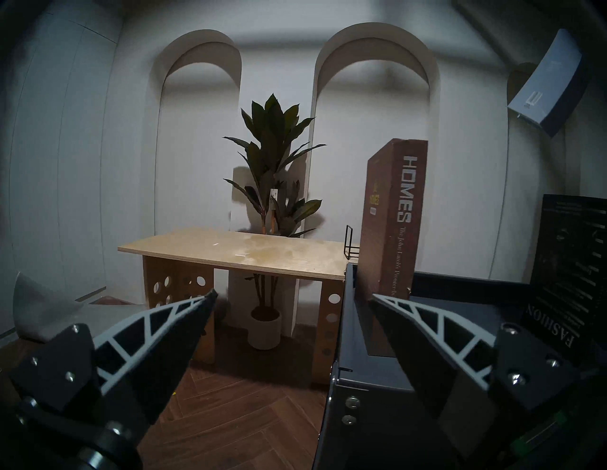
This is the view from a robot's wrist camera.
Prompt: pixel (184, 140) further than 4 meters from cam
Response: No

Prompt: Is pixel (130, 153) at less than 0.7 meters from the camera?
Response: No

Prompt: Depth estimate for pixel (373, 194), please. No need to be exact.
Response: 0.3 meters

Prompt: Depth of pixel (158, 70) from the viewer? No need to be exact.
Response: 1.6 meters

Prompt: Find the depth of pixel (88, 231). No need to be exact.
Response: 1.6 meters

